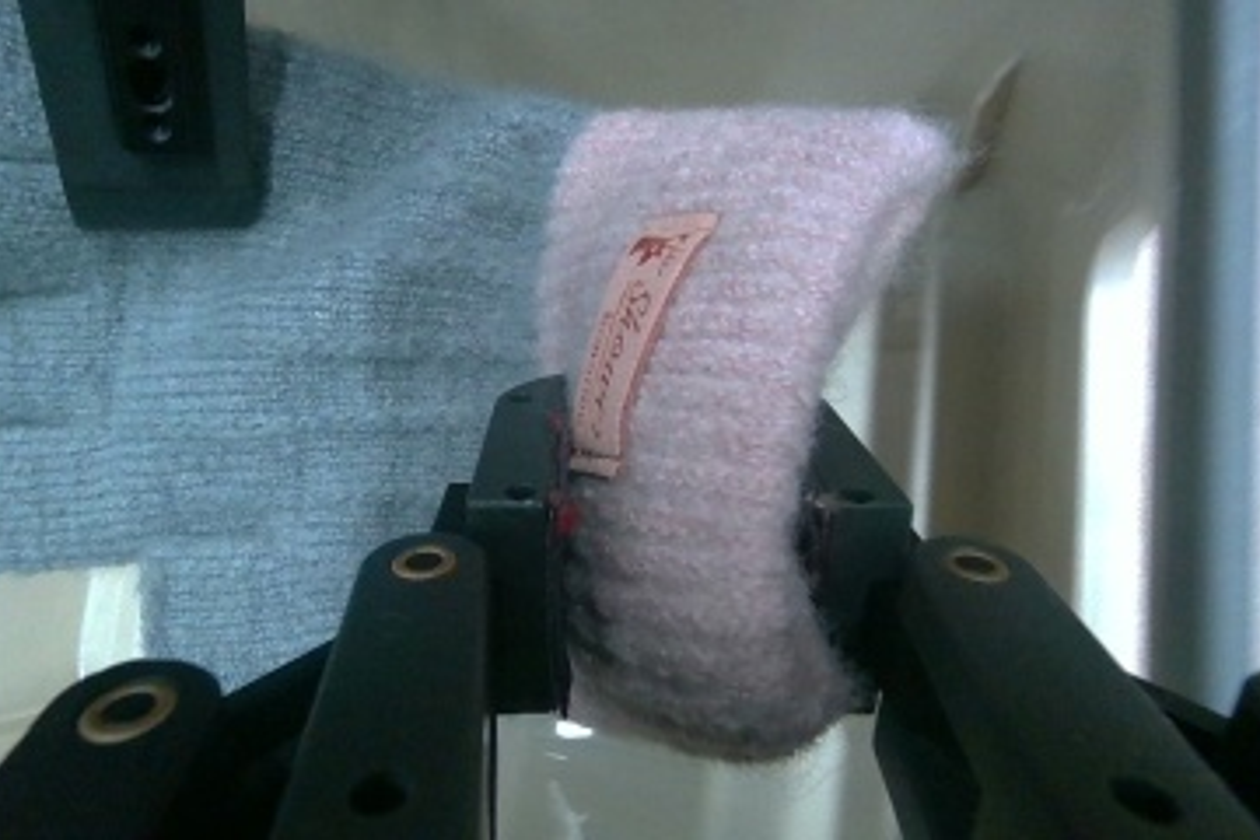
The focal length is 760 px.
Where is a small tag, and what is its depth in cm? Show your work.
Pixel: (638, 344)
Opposite edges: (576, 471), (678, 214)
Apparent span = √((678 − 576)² + (471 − 214)²) = 277 px
True span ≈ 3.3 cm
Depth = focal length × true span ÷ apparent span = 760 × 3.3 ÷ 277 = 9.1 cm
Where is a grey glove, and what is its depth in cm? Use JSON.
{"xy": [194, 351], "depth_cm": 10.9}
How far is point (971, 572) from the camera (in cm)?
7.1
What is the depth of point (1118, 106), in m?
0.160
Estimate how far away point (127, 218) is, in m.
0.107
